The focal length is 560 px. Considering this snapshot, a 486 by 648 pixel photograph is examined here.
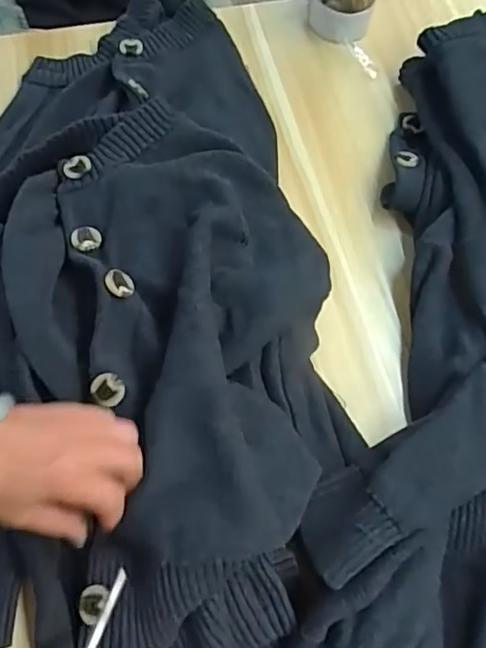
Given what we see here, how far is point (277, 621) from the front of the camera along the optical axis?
45.8 centimetres

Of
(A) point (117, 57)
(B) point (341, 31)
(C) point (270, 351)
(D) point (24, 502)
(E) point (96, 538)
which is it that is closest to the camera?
(D) point (24, 502)

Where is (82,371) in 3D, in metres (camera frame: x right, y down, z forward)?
(-0.129, 0.037, 0.463)

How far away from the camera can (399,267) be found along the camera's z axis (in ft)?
1.984

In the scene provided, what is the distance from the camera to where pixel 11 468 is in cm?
38.2

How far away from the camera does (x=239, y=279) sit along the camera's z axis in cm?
51.8

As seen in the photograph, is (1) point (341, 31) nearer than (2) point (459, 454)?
No

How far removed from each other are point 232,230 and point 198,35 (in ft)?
1.078

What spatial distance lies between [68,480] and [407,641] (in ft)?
0.889

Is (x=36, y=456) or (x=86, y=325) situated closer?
(x=36, y=456)

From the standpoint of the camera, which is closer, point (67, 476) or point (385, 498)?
point (67, 476)

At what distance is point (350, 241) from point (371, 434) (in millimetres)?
224

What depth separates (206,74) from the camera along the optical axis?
0.661 m

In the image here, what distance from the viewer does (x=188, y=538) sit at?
420 millimetres

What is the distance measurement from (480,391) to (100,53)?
1.868 ft

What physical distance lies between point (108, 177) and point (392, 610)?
0.444 m

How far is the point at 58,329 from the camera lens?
0.475 metres

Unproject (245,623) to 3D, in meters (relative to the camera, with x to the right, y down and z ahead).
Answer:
(0.002, 0.229, 0.462)

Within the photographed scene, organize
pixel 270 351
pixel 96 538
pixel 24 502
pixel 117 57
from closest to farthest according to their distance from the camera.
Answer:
1. pixel 24 502
2. pixel 96 538
3. pixel 270 351
4. pixel 117 57

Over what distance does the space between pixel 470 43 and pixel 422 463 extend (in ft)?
1.540

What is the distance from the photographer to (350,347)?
21.87 inches

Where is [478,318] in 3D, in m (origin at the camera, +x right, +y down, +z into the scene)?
(0.223, -0.007, 0.531)

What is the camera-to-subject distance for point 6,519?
39.3cm
